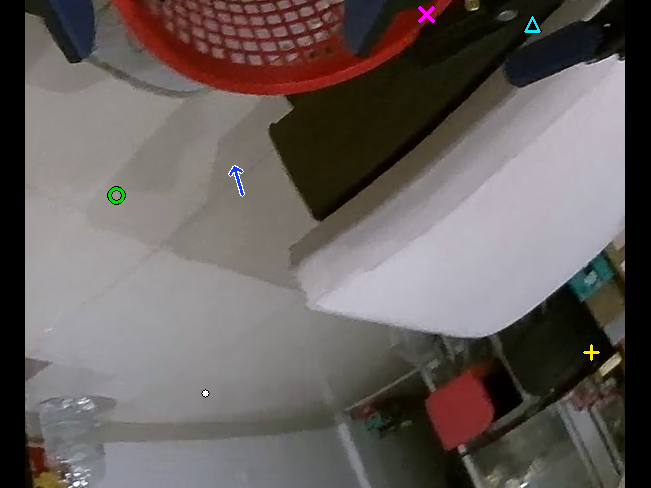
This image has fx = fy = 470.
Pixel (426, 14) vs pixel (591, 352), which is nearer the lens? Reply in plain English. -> Measured from the camera, the closer of pixel (426, 14) and pixel (591, 352) is pixel (426, 14).
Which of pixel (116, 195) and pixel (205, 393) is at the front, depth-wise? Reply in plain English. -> For pixel (116, 195) versus pixel (205, 393), closer to the camera is pixel (116, 195).
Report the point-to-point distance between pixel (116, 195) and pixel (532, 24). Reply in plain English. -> In the real scene, pixel (116, 195) and pixel (532, 24) are separated by 74.2 centimetres, point to point.
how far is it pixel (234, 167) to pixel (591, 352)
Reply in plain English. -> The Euclidean distance from pixel (234, 167) to pixel (591, 352) measures 204.2 centimetres.
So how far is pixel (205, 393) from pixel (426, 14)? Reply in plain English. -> A straight line from pixel (205, 393) to pixel (426, 14) would be 193.8 centimetres long.
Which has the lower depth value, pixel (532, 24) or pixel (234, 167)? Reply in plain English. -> Between pixel (532, 24) and pixel (234, 167), the lens is nearest to pixel (532, 24).
